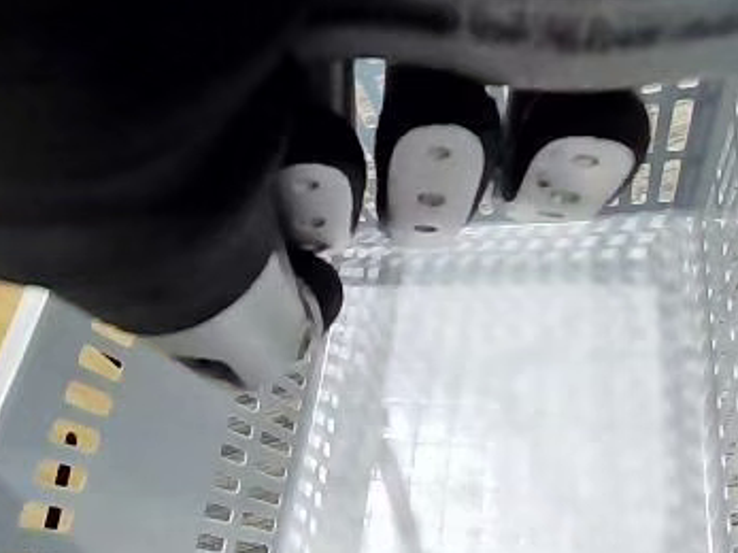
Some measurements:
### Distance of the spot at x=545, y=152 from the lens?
~9.3 cm

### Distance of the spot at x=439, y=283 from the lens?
~38.7 cm

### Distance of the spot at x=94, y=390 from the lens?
~24.0 cm

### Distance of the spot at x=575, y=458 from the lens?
~33.1 cm

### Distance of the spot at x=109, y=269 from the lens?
~6.6 cm

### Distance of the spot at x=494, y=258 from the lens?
~38.5 cm

